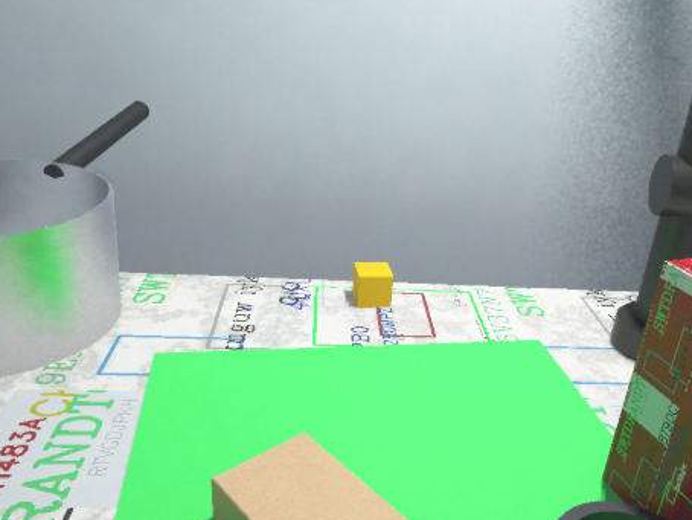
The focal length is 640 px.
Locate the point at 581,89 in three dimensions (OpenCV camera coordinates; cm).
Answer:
(30.4, -22.1, 80.9)

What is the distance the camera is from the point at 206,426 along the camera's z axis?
1.530ft

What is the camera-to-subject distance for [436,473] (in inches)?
16.91

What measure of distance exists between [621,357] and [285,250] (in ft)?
1.56

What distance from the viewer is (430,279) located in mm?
918

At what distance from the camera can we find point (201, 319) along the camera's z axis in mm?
608

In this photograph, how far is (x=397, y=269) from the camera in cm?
91.0

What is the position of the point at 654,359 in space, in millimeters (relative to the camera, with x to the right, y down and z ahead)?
(187, 60, 373)

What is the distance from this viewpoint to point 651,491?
0.38 meters

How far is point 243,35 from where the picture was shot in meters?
0.78

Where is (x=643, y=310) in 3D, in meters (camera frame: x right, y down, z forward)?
(0.275, 0.046, 0.570)

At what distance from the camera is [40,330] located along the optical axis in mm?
516

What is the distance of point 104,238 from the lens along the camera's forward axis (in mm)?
551
